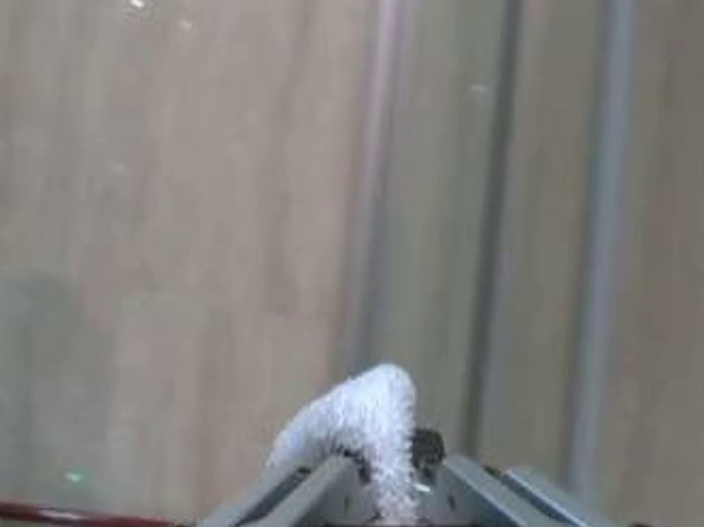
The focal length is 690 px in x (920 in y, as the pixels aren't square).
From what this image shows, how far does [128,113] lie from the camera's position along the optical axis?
73.7 centimetres

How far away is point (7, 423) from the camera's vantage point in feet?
2.367

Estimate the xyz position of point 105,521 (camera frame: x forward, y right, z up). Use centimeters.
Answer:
(72.6, -25.6, -20.1)

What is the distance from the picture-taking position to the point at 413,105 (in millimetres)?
776

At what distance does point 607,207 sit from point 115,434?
1.965 feet

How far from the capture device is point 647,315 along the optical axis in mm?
845

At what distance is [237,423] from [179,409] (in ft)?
0.207

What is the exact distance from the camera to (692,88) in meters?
0.859

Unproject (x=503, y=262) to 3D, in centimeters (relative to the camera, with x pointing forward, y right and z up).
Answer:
(79.9, 17.6, 0.2)

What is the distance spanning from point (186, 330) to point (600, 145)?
1.689 ft

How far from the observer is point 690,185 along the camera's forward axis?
2.809 feet

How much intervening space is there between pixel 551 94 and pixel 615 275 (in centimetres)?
18.2

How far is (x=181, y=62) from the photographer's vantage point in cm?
74.7

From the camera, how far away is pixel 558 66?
81.6 cm

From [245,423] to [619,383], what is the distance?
447 mm

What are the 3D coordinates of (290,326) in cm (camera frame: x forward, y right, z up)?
(77.5, -6.8, -5.2)

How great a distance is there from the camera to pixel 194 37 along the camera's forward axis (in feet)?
2.455

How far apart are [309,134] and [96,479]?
0.360 m
